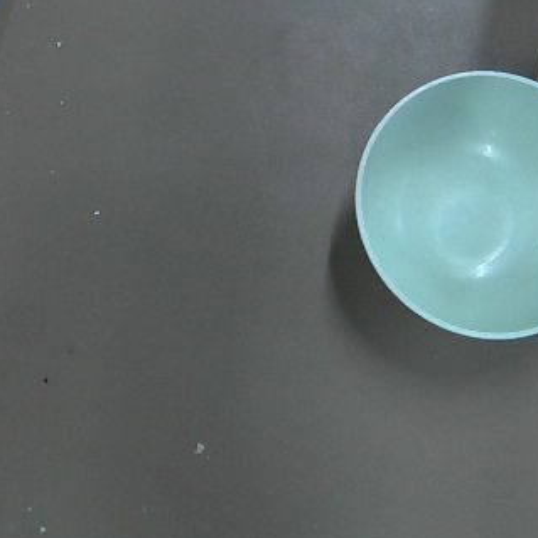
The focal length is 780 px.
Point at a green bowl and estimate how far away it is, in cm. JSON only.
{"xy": [491, 191], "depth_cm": 43.2}
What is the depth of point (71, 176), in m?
0.438
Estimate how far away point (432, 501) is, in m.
0.410
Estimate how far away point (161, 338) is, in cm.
42.2
